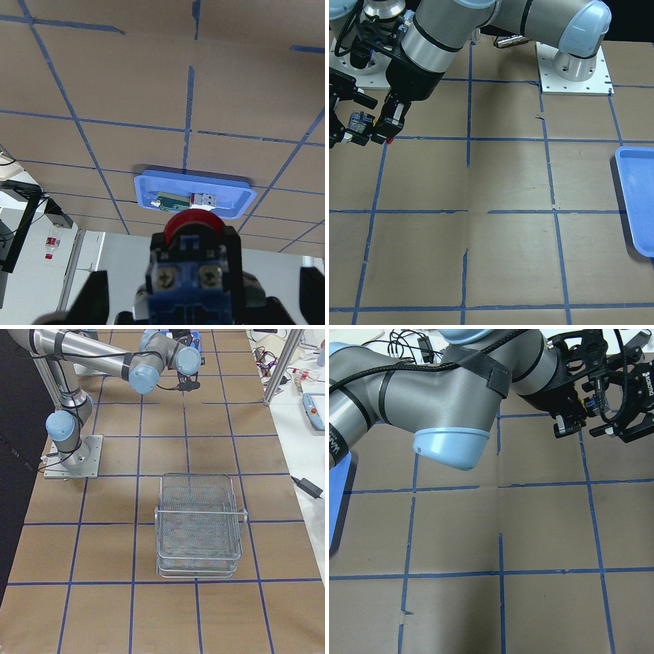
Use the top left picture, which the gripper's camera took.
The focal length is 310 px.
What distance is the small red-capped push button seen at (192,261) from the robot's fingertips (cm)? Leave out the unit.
1.8
